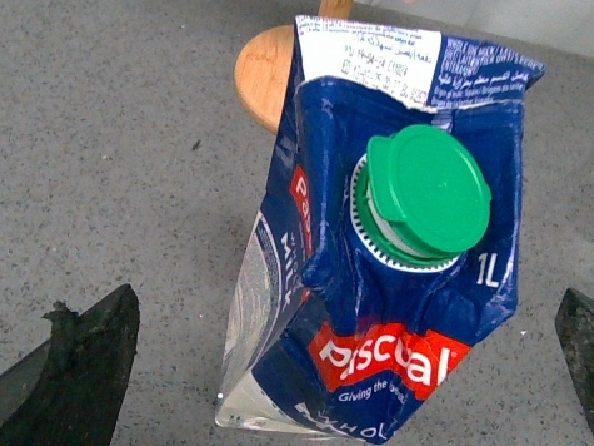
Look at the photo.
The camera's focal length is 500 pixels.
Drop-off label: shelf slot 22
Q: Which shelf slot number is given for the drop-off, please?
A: Slot 22.
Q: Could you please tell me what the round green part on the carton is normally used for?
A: It is normally used to close the opening and keep the contents from spilling.
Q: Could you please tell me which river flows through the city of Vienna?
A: The Danube flows through Vienna.
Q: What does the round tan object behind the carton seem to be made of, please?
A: It seems to be made of wood.
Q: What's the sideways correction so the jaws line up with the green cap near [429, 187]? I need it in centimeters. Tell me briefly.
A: Should be 1.9 centimetres right.
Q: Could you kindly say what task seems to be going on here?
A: Picking up a carton, it seems.
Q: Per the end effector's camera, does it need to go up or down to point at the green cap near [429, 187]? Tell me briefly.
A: Up, in the image.
